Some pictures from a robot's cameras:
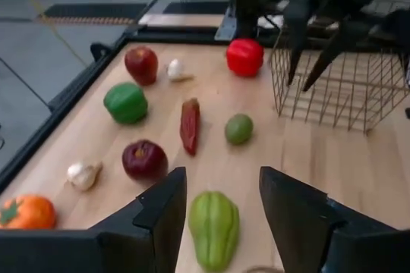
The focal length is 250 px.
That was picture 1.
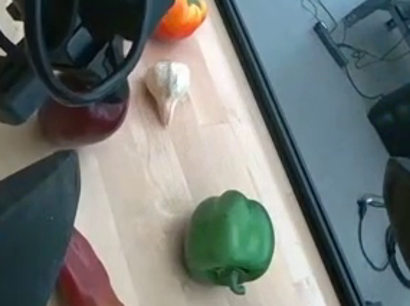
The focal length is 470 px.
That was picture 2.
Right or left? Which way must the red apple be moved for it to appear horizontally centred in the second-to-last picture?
right
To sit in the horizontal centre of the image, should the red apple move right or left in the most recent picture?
right
